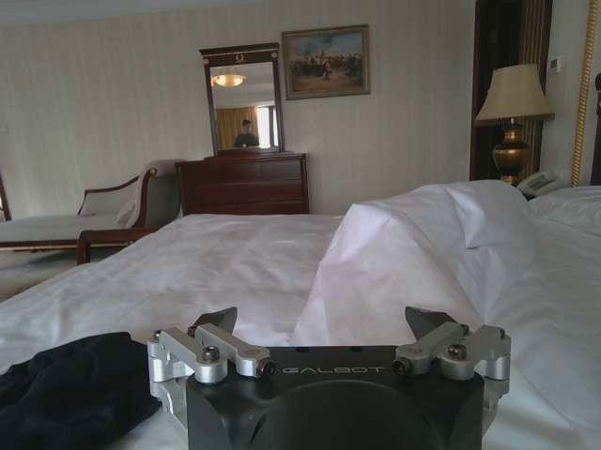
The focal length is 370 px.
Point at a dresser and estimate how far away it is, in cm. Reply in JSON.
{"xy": [238, 183], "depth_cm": 325.3}
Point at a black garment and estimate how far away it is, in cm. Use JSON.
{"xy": [245, 140], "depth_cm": 361.4}
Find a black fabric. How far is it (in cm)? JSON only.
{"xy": [78, 396], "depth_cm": 43.3}
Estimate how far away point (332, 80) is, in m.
3.45
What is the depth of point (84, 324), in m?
0.72
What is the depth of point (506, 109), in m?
2.14
